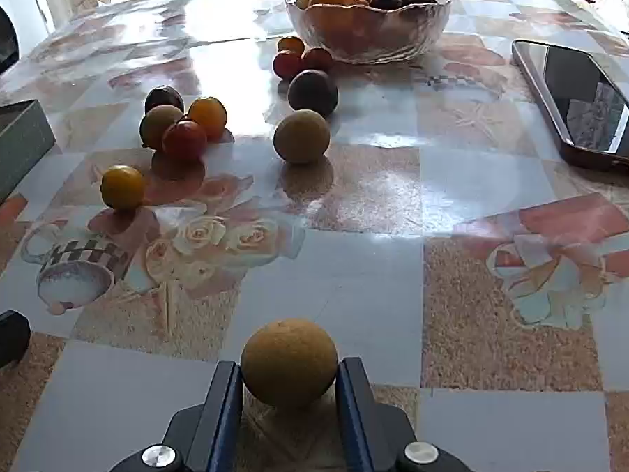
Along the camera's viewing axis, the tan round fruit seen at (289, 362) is 11.1 centimetres out.
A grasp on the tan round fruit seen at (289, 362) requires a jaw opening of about 2.7 centimetres.
